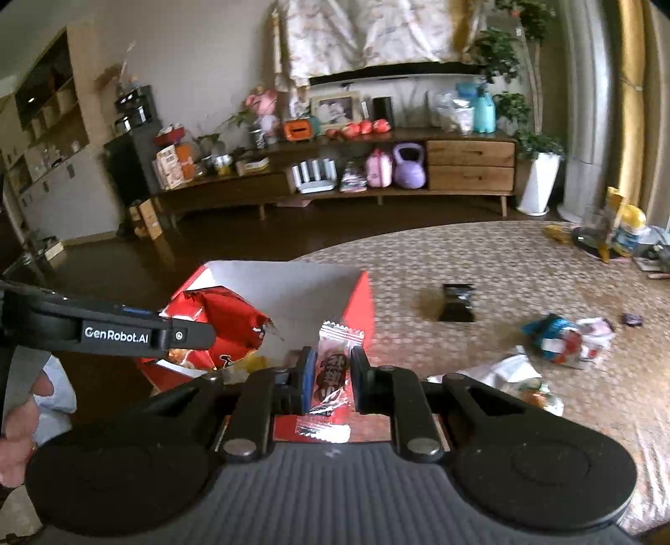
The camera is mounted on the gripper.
What distance is point (150, 180) from the camera at, in m?
Answer: 2.06 m.
Are the camera and point (115, 103) separated by more than 4.2 m?
Answer: Nope.
How far away from the viewer does point (431, 265) sit, in m?
Answer: 0.57 m.
